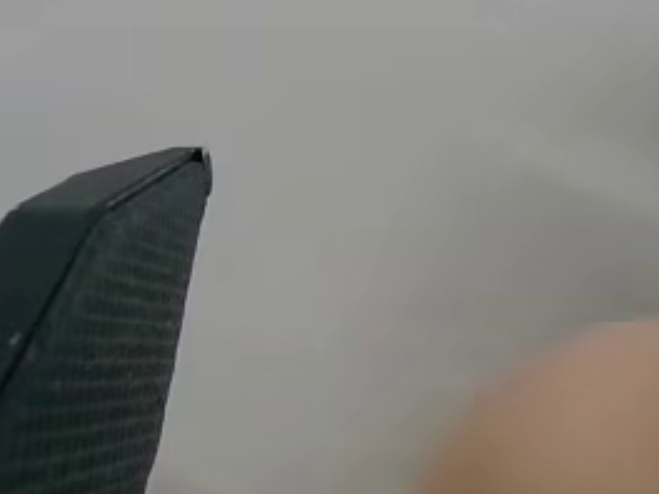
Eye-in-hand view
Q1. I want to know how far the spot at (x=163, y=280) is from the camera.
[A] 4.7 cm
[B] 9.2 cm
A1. [B]

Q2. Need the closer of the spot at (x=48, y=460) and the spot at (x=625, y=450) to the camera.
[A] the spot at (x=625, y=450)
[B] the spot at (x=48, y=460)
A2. [B]

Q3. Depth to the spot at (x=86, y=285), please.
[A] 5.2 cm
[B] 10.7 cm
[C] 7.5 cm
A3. [C]

